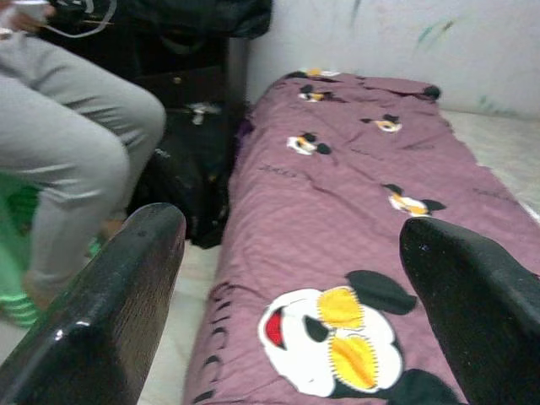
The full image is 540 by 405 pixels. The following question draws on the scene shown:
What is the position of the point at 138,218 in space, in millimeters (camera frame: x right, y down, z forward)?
(-34, 4, 87)

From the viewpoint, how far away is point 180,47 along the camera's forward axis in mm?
1012

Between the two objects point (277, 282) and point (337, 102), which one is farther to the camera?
point (337, 102)

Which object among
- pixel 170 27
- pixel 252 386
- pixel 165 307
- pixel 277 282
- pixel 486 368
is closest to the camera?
pixel 486 368

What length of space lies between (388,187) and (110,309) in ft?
2.60

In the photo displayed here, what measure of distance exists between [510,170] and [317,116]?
586 millimetres

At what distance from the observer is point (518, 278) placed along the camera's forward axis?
6.4cm

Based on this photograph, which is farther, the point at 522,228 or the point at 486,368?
the point at 522,228

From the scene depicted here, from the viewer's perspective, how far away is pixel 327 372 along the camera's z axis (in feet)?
1.35

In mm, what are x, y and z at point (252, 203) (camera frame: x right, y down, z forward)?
(-40, 5, 711)

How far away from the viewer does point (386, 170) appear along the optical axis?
2.829 feet

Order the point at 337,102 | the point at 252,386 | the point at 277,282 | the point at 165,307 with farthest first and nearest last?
the point at 337,102, the point at 277,282, the point at 252,386, the point at 165,307

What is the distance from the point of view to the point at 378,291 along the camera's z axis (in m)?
0.53

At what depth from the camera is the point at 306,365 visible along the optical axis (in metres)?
0.42

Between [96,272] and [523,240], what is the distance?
788mm

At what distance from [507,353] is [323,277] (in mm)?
495

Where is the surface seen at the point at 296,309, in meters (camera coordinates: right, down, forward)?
(0.034, 0.152, 0.489)

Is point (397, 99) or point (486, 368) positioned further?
point (397, 99)

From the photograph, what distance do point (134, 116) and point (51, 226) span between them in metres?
0.31

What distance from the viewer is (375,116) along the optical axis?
3.780 feet

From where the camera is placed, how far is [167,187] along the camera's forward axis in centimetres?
109.3

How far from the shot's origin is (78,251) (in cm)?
71.1
